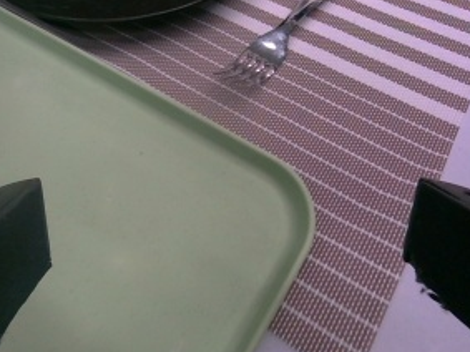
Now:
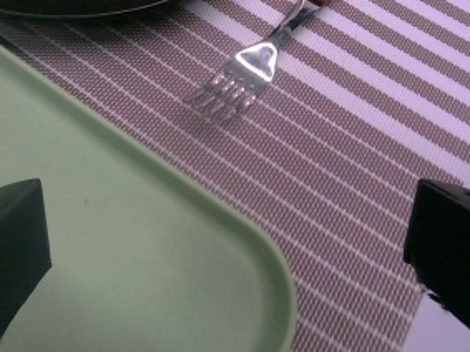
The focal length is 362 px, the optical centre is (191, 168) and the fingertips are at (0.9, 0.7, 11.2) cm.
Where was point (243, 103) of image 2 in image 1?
[263, 76]
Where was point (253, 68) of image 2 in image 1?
[268, 51]
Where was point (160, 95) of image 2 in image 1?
[194, 76]
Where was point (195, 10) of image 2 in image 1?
[216, 12]
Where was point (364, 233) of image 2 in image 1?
[372, 169]
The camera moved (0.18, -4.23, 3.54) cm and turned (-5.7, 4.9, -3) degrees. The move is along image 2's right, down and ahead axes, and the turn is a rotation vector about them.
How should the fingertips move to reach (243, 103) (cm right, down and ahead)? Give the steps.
In image 1: (263, 76)
Lens distortion: small
Corrected for the turn = (263, 76) rotated by (5.7, -4.9, 3) degrees = (239, 41)
Parallax in y = 41 - 103 = -62 px
Pixels from centre = 41 - 168 = -127 px
Depth = (focal length * move down - pixels from centre * move ahead) / parallax = (362 * (-4.23) - (-127) * 3.54) / (-62) = (-1531.26 - (-449.58)) / (-62) = -1081.68 / (-62) = 17.4 cm
Right of the camera = (x - centre x) * depth / focal length = (243 - 191) * 17.4 / 362 = 2.5 cm
Down from the camera = (y - centre y) * depth / focal length = (103 - 168) * 17.4 / 362 = -3.1 cm
From the fingertips = (right, down, depth) - fingertips = (2.5, -3.1, 17.4) - (0.9, 0.7, 11.2) = (1.6, -3.8, 6.2) cm
Between the fingers? no
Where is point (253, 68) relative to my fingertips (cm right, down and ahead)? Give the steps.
In image 1: (268, 51)
Lens distortion: small
Corrected for the turn = (268, 51) rotated by (5.7, -4.9, 3) degrees = (245, 15)
Parallax in y = 15 - 68 = -53 px
Pixels from centre = 15 - 168 = -153 px
Depth = (focal length * move down - pixels from centre * move ahead) / parallax = (362 * (-4.23) - (-153) * 3.54) / (-53) = (-1531.26 - (-541.62)) / (-53) = -989.64 / (-53) = 18.7 cm
Right of the camera = (x - centre x) * depth / focal length = (253 - 191) * 18.7 / 362 = 3.2 cm
Down from the camera = (y - centre y) * depth / focal length = (68 - 168) * 18.7 / 362 = -5.2 cm
From the fingertips = (right, down, depth) - fingertips = (3.2, -5.2, 18.7) - (0.9, 0.7, 11.2) = (2.3, -5.9, 7.5) cm
Between the fingers? no
